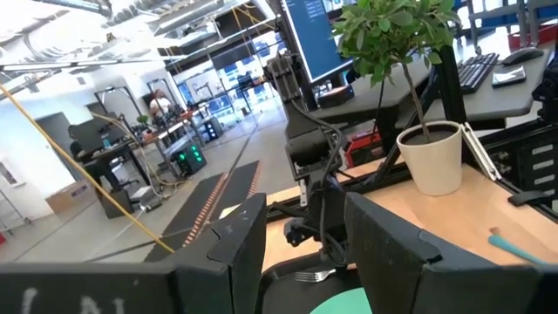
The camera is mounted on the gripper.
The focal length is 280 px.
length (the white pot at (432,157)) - 171mm
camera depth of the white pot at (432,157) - 594mm
